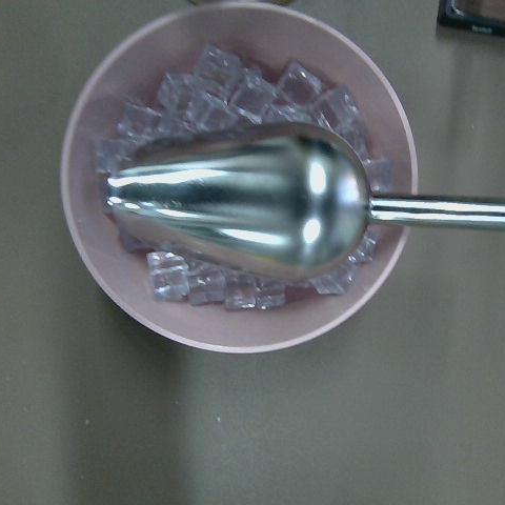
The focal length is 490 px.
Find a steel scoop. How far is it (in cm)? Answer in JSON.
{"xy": [270, 200], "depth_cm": 26.3}
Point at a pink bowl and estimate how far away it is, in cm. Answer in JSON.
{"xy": [270, 36], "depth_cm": 29.5}
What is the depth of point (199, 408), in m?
0.38
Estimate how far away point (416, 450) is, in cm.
39.7
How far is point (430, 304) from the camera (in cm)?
39.2
